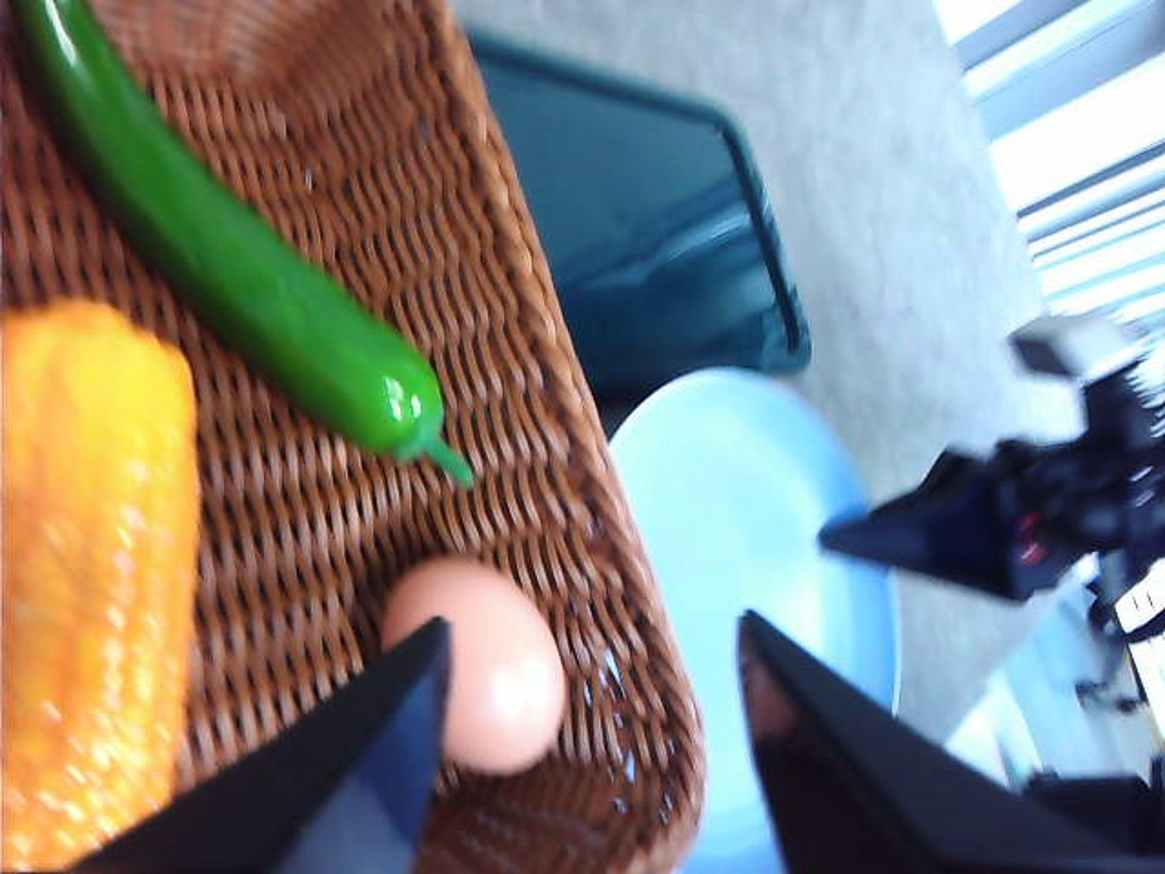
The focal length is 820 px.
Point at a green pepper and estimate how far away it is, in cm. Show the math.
Position in the image: (239, 274)
Opposite edges: (184, 299), (266, 221)
Apparent span = sqrt((266 - 184)**2 + (299 - 221)**2) = 113 px
True span ~ 2.9 cm
Distance from the camera = focal length * true span / apparent span = 820 * 2.9 / 113 = 21.0 cm
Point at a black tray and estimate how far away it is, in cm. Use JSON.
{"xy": [638, 219], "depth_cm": 39.7}
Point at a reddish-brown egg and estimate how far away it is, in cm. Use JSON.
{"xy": [477, 665], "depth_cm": 21.1}
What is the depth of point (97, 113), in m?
0.20
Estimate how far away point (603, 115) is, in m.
0.40
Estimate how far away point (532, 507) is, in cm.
24.8
